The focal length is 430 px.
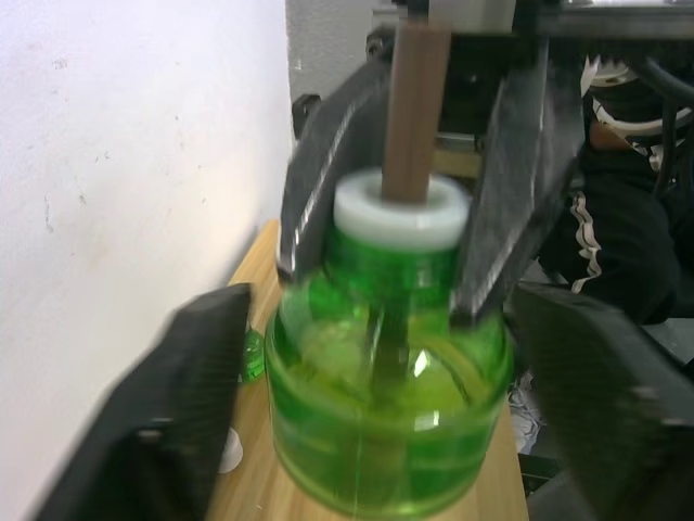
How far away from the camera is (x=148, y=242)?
327 mm

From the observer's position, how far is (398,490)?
8.3 centimetres

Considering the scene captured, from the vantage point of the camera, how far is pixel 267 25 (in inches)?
21.38

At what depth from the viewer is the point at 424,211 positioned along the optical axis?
0.233 ft

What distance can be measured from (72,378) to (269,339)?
239 mm

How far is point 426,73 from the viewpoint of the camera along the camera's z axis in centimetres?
6.6

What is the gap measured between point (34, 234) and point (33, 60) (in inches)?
3.45

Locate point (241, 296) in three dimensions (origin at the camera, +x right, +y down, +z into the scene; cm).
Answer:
(-2.1, 0.8, 8.8)

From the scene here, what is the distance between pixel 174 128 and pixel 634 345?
357mm

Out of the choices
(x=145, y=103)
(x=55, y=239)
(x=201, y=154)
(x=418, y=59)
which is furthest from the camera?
(x=201, y=154)

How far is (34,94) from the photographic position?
0.710 feet

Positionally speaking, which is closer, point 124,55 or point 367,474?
point 367,474

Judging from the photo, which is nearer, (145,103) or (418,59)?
(418,59)

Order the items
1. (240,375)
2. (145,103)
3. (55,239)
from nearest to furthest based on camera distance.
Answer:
1. (240,375)
2. (55,239)
3. (145,103)

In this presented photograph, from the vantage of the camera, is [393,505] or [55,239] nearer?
[393,505]

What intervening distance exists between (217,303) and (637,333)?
75 mm

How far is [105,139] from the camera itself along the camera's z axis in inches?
10.64

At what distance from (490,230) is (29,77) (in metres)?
0.24

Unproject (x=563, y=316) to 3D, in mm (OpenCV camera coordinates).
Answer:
(39, 10, 77)

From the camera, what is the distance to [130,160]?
0.975ft

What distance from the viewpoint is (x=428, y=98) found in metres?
0.07

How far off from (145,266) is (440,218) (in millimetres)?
306

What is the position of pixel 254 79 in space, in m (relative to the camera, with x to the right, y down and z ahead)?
(-0.109, -0.214, 0.516)
